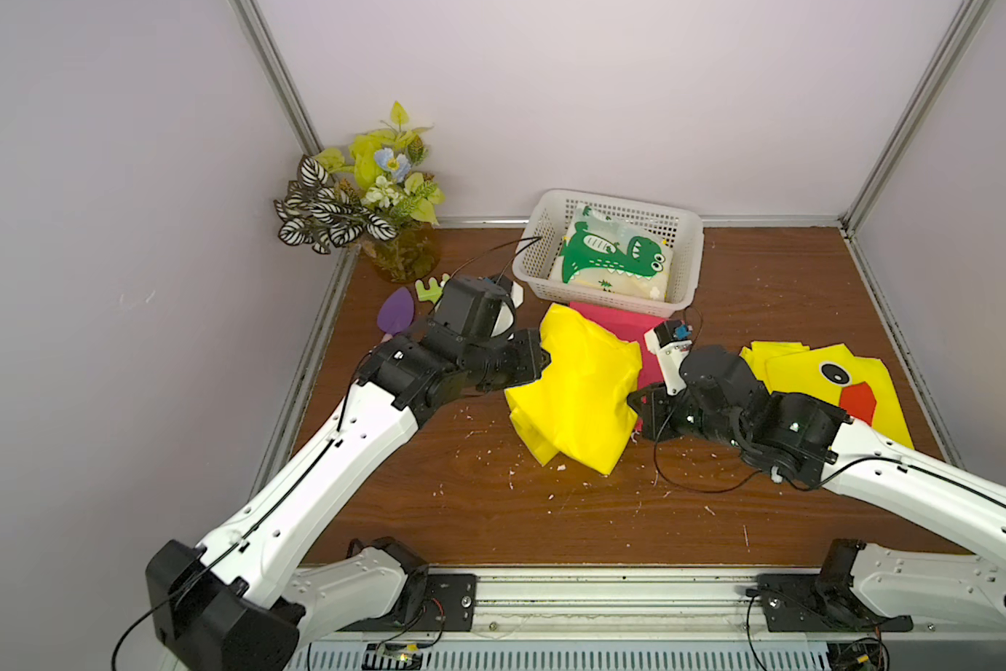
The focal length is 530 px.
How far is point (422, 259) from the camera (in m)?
1.157
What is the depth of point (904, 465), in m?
0.476
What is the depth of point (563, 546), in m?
0.802
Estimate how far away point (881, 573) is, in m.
0.604
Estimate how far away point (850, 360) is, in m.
0.986
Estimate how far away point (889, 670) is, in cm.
69.3
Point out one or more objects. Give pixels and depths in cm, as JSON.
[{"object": "dinosaur print folded raincoat", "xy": [606, 250], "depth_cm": 108.4}, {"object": "aluminium front rail", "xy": [520, 626], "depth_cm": 73.6}, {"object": "artificial plant in vase", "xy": [381, 194], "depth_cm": 96.2}]
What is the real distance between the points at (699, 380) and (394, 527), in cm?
56.0
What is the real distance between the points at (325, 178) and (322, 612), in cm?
69.7
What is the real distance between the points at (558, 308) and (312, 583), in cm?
43.8
